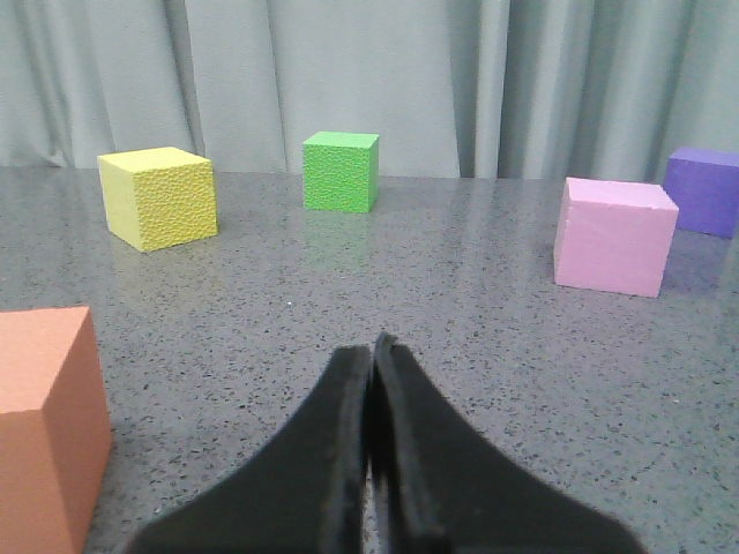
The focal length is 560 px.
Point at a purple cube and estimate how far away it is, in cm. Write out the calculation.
Pixel: (701, 179)
Edge pixels: (701, 149), (701, 231)
Apparent size = 231 - 149 = 82 px
Actual size ≈ 7.3 cm
Depth = focal length * actual size / apparent size = 560 * 7.3 / 82 = 49.9 cm
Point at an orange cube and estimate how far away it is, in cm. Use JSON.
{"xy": [54, 421], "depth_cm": 16.3}
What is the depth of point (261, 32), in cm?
58.6
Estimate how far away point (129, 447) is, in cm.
22.7
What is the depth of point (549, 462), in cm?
22.5
